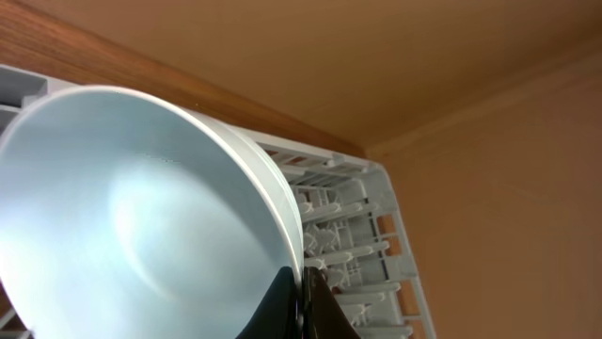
Along the camera's viewing axis, pixel (412,143) is 61.9 cm out.
Taking depth into account, pixel (87,139) and the light blue bowl at (142,226) are 4.9 cm apart.
Looking through the camera, the light blue bowl at (142,226) is about 14.0 cm away.
Between pixel (255,266) and pixel (87,139), the lens is nearest to pixel (87,139).
The distance from the camera to pixel (93,79) is 26.4 cm.
